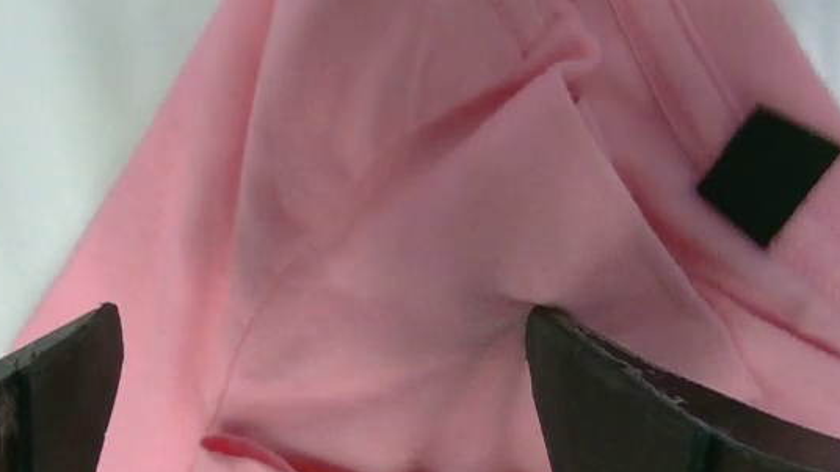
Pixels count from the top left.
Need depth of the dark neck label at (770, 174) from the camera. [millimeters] 120mm
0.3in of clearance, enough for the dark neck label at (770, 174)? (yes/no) No
